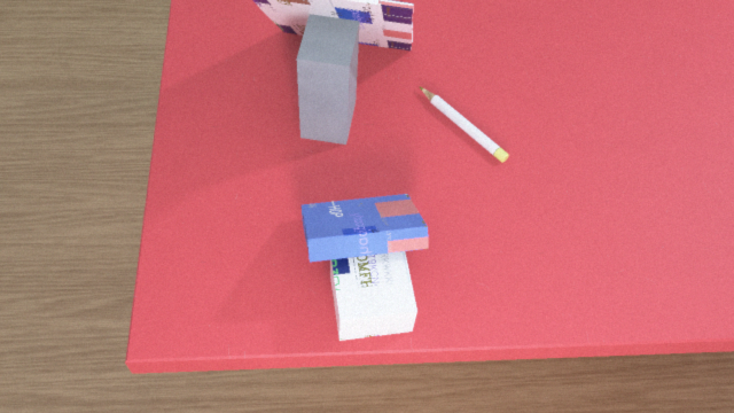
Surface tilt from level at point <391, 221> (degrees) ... 37
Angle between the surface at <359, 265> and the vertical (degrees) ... 90
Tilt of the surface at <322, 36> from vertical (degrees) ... 90
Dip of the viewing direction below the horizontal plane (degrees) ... 57
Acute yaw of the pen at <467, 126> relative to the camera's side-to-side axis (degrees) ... 48
